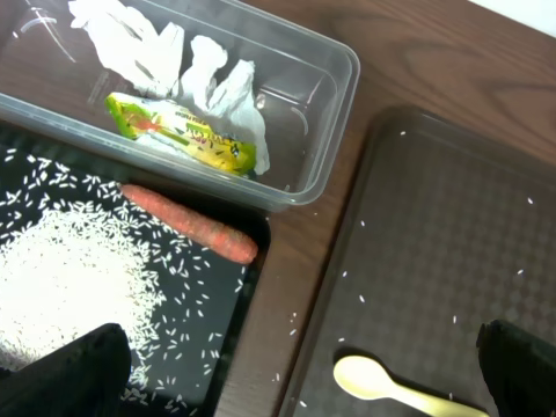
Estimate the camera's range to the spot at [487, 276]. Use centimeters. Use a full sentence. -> From the lens, the spot at [487, 276] is about 36.2 cm away.
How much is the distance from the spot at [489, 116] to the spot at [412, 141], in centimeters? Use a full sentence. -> In the real scene, the spot at [489, 116] and the spot at [412, 141] are separated by 10.1 cm, point to point.
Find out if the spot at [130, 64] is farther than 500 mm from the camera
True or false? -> False
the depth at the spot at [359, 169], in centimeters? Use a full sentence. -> In this image, the depth of the spot at [359, 169] is roughly 37.0 cm.
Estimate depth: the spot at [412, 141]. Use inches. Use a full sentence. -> Measured from the camera, the spot at [412, 141] is 15.0 in away.
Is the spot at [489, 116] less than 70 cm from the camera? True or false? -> True
